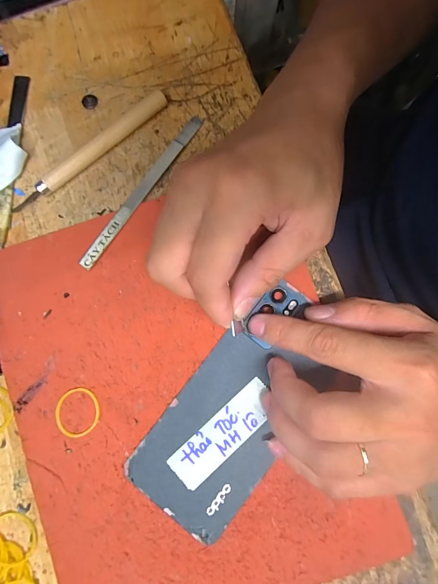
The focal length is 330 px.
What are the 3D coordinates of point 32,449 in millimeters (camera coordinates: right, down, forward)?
(-113, 95, 201)

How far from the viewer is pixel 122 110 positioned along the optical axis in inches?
9.32

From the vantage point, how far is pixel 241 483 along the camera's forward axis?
0.200 meters

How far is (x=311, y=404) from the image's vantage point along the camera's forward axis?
0.160m

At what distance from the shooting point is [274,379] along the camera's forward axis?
0.188 metres

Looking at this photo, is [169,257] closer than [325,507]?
Yes

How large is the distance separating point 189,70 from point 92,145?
0.091 meters

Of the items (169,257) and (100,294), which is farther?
(100,294)

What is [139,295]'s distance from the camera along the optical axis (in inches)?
8.47

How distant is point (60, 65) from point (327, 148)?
20.5 centimetres

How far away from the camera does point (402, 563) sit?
19.7 centimetres

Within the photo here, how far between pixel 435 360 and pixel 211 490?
144 mm

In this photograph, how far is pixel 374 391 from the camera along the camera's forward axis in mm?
168

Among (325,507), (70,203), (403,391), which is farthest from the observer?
(70,203)

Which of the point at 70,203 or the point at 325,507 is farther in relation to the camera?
the point at 70,203

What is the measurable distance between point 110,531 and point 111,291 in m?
0.143

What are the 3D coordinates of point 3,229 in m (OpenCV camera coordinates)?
(-0.144, -0.041, 0.221)

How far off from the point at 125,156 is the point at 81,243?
2.73 inches

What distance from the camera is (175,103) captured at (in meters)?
0.237

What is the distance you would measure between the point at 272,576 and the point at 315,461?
8.8cm

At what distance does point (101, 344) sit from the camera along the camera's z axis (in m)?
0.210

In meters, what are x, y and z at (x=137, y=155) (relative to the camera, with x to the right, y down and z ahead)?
(-0.057, -0.095, 0.232)

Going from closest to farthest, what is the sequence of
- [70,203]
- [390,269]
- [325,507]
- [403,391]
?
[403,391]
[325,507]
[70,203]
[390,269]
